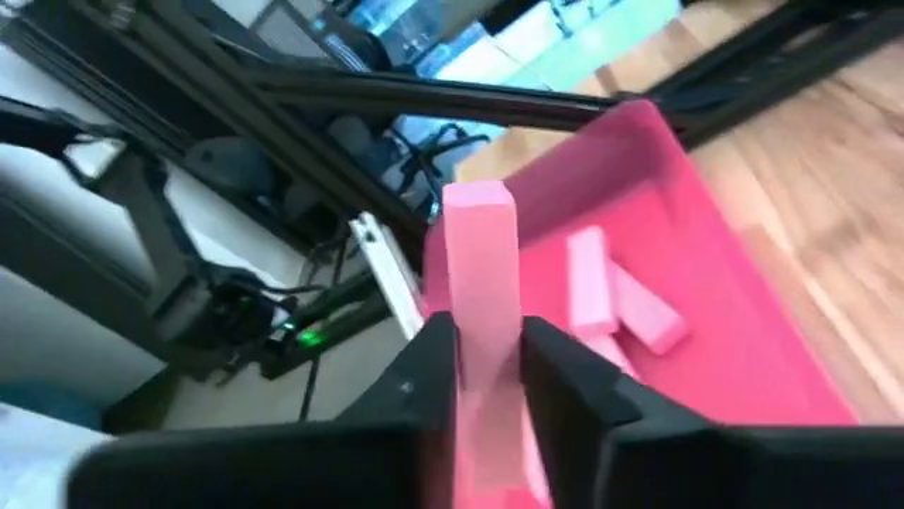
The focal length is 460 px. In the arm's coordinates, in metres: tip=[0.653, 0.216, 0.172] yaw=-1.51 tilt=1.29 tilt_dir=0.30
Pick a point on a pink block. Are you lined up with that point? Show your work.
Pink block: pixel (654, 323)
Where the gripper would land if lowered straight down: (503, 331)
Error right in the picture ≈ 0.004 m
Error up in the picture ≈ 0.098 m
Picture right, in the arm's axes = (cos(yaw), sin(yaw)) = (cos(-1.51), sin(-1.51)) = (0.061, -0.998)
Picture up, in the arm's axes = (-sin(yaw), cos(yaw)) = (0.998, 0.061)
Move = error right × picture right + error up × picture up = 0.004 × (0.061, -0.998) + 0.098 × (0.998, 0.061) = (0.098, 0.002) m
Target = tip + move = (0.653, 0.216) + (0.098, 0.002) = (0.751, 0.218) m
Distance to move = √(0.098² + 0.002²) = 0.098 m
Lined up (within 0.02 m)? 0.098 ≥ 0.02, so no
